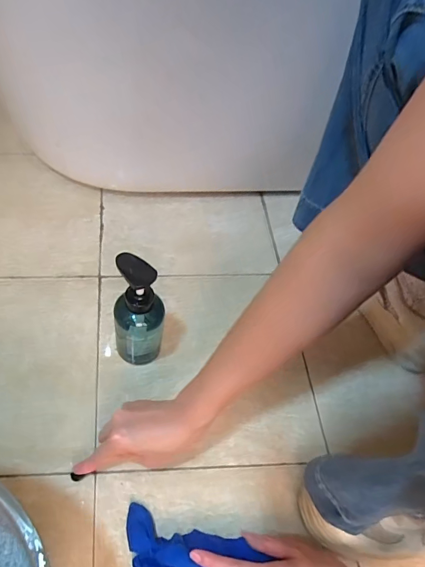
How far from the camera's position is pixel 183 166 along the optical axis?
0.711 m

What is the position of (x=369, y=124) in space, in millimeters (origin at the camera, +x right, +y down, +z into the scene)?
(146, -149, 434)

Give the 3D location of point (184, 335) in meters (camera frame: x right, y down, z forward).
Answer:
(-0.045, 0.080, 0.576)

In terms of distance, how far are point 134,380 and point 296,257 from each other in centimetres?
29.2

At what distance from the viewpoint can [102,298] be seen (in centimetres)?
58.8

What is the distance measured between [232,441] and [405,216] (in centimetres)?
33.8

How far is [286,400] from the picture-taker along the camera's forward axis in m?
0.544

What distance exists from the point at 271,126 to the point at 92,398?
20.47 inches

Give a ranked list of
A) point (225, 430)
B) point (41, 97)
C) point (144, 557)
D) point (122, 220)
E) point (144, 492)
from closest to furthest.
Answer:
point (144, 557) < point (144, 492) < point (225, 430) < point (41, 97) < point (122, 220)

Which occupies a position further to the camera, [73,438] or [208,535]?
[73,438]

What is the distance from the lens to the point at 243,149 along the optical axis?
720 mm

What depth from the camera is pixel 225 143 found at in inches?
27.47

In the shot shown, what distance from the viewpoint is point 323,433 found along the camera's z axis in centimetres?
53.0

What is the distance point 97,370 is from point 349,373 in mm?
361

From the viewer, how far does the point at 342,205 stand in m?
0.333

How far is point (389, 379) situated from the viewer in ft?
1.954

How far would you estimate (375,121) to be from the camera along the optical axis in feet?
1.399

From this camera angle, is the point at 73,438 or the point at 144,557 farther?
the point at 73,438

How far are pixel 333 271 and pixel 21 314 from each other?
0.443m

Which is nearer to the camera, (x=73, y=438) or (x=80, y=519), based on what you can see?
(x=80, y=519)

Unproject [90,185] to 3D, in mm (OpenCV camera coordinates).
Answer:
(-225, -172, 712)

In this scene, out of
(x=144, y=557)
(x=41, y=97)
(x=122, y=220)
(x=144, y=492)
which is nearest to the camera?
(x=144, y=557)

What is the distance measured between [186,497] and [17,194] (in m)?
0.586
